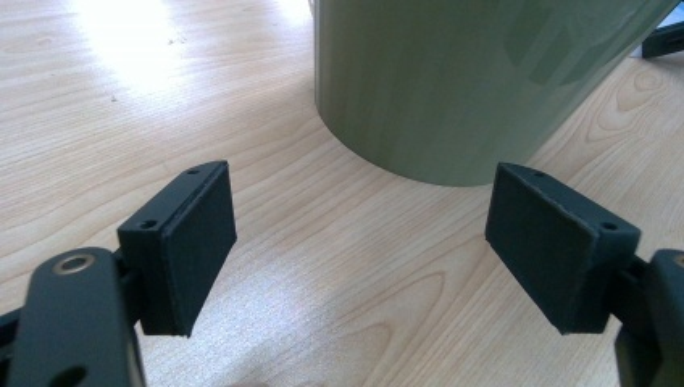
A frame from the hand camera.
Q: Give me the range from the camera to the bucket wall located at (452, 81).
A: 15.6 cm
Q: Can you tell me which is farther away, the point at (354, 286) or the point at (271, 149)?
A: The point at (271, 149)
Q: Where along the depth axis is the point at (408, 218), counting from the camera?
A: 19.0 cm
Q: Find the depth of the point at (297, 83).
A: 25.8 cm
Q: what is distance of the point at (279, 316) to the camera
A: 14.8 cm
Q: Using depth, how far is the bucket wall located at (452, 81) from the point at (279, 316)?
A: 12.7 cm
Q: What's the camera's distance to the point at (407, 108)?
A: 17.5 cm
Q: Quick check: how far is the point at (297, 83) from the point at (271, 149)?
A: 7.3 cm
